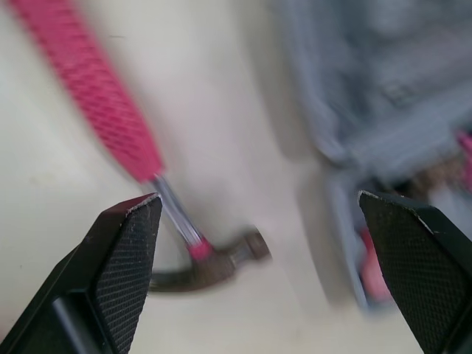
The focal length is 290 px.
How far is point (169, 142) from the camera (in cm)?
14.0
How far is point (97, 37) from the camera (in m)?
0.118
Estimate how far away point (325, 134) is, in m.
0.140
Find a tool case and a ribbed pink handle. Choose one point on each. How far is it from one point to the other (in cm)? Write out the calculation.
Tool case: at (382, 66), depth ≈ 14.1 cm
Ribbed pink handle: at (53, 21), depth ≈ 10.4 cm
Gap across the image ≈ 13.8 cm
Depth gap = 14.1 − 10.4 = 3.7 cm
Distance = √(gap across the image² + depth gap²) = √(13.8² + 3.7²) = 14.3 cm
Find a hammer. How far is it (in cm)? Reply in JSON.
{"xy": [69, 47], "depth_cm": 10.8}
